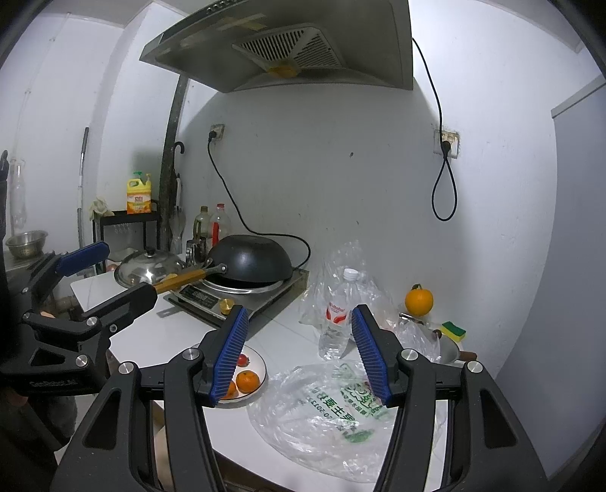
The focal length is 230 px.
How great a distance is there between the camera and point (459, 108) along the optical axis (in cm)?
56.7

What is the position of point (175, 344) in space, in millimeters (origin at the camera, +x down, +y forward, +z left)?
(232, 466, 295)

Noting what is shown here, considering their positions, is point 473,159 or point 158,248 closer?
point 473,159

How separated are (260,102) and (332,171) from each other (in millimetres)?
480

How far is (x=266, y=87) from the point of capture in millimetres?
865

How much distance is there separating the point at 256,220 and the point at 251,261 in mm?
329

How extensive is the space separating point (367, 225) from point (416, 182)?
0.231 metres

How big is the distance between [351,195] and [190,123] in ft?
3.239

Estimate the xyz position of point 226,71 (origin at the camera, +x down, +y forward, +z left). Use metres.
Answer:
(-0.751, 0.747, 0.312)

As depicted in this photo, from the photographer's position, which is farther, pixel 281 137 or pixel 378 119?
pixel 281 137

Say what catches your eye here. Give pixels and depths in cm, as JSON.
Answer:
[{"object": "sponge", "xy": [452, 329], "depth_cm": 64.6}, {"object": "plate", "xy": [260, 363], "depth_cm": 43.9}, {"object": "bag", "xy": [326, 413], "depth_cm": 35.5}, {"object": "lone orange", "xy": [419, 301], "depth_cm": 63.9}]

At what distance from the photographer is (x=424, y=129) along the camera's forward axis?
25.43 inches

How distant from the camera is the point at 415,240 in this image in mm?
725

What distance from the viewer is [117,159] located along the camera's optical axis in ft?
2.953

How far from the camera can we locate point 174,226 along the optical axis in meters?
1.150

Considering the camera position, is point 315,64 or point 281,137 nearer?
point 315,64

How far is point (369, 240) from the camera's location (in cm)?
79.5

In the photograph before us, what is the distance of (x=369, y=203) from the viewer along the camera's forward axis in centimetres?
77.5
